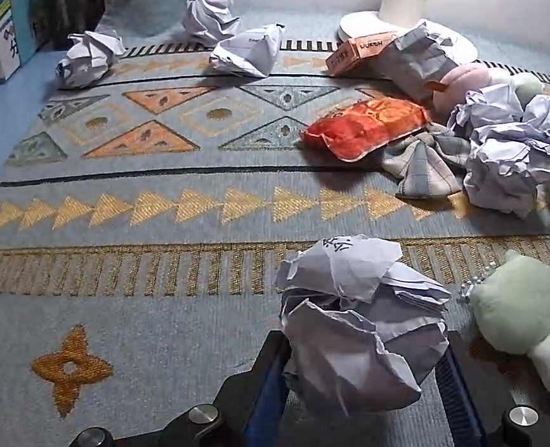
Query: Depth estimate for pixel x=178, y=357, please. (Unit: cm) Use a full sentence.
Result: Pixel x=178, y=357 appears at a camera distance of 15.2 cm.
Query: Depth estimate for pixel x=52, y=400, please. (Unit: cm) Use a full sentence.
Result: Pixel x=52, y=400 appears at a camera distance of 13.6 cm.
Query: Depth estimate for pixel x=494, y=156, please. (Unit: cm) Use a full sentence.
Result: Pixel x=494, y=156 appears at a camera distance of 18.4 cm.
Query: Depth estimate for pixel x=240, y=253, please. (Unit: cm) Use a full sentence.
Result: Pixel x=240, y=253 appears at a camera distance of 18.8 cm.
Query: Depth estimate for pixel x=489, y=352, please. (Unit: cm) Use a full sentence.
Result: Pixel x=489, y=352 appears at a camera distance of 14.8 cm.
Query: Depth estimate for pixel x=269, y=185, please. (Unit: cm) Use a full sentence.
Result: Pixel x=269, y=185 appears at a camera distance of 22.1 cm.
